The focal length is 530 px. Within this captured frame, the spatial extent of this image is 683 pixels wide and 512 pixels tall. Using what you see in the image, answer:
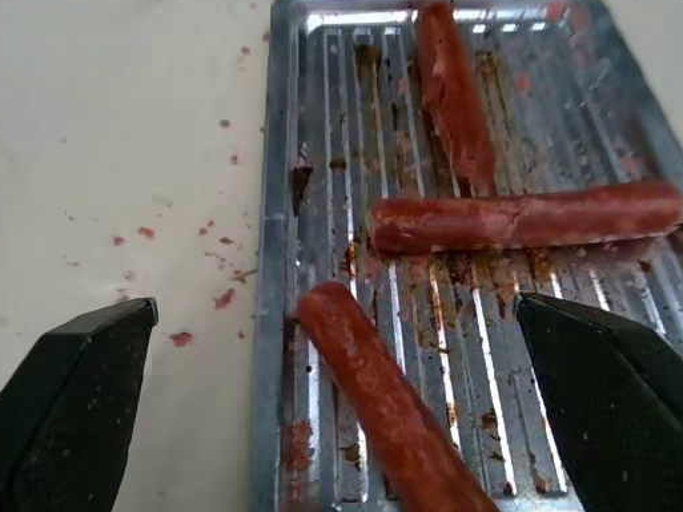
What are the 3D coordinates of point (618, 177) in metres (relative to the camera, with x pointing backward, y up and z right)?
(-0.199, 0.029, 0.102)

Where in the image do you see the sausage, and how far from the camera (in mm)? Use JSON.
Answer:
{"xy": [409, 443], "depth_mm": 131}

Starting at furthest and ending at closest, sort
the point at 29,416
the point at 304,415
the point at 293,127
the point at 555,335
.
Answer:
the point at 293,127 > the point at 304,415 > the point at 555,335 > the point at 29,416

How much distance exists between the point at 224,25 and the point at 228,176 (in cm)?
9.0

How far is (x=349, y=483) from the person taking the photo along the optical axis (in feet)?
0.46

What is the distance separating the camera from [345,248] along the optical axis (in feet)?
0.58

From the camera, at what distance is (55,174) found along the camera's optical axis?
19.2 cm

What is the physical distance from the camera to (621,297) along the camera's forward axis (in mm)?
175

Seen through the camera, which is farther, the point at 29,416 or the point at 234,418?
the point at 234,418

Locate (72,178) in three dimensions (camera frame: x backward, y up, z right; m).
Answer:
(-0.191, 0.029, -0.101)

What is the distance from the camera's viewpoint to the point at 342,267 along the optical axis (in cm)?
17.4

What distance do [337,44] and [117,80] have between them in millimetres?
96

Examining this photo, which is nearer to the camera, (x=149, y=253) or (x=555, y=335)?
(x=555, y=335)

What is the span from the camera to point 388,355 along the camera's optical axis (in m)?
0.15

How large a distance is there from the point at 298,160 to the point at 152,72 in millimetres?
84

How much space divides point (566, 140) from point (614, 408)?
162 millimetres

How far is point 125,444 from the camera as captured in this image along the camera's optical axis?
82 millimetres

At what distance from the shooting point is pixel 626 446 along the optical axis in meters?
0.07
